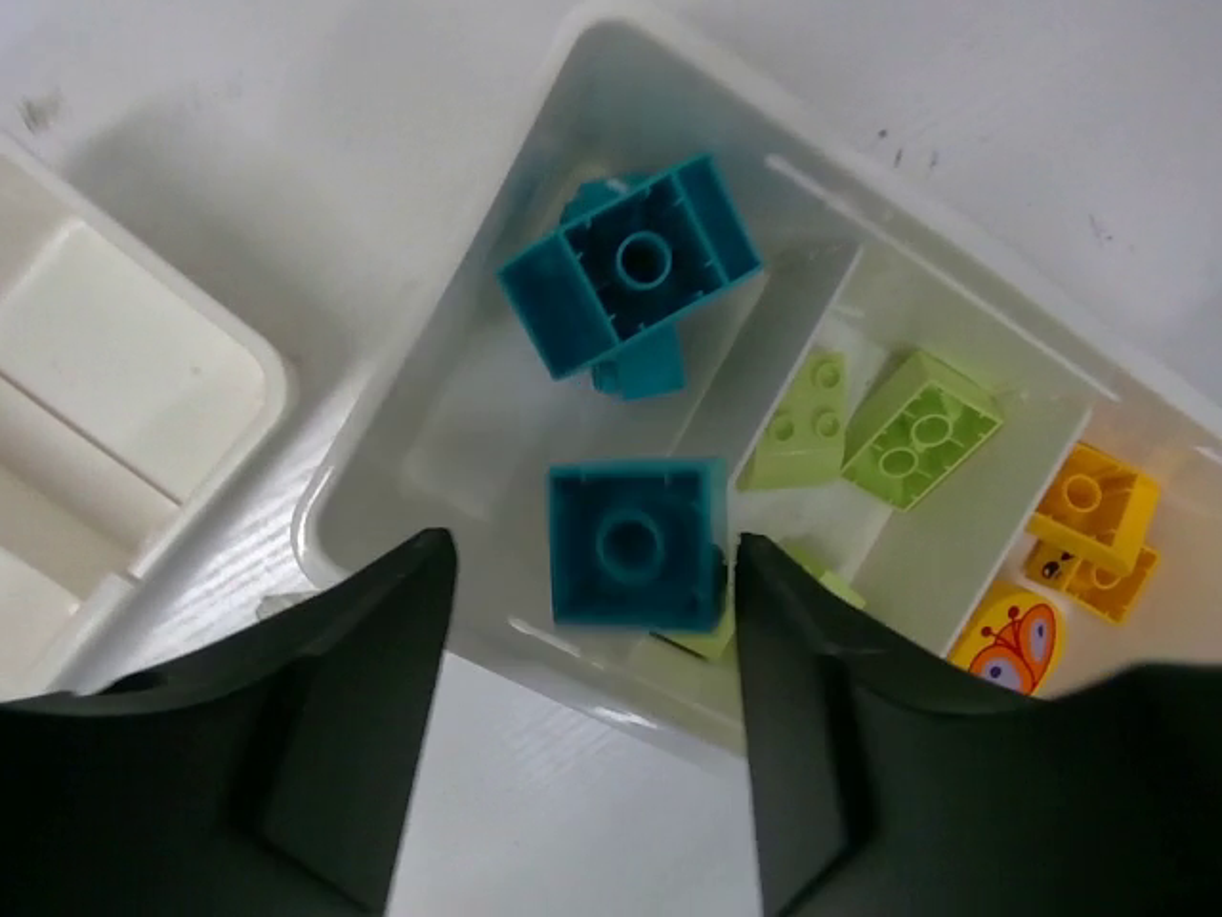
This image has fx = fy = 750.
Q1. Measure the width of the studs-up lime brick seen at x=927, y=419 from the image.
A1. around 1.9 inches

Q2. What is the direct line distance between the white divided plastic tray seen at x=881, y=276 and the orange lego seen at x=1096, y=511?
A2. around 5.2 inches

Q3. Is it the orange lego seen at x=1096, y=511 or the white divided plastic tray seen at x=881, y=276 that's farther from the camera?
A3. the orange lego

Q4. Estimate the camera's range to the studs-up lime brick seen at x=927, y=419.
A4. around 9.6 inches

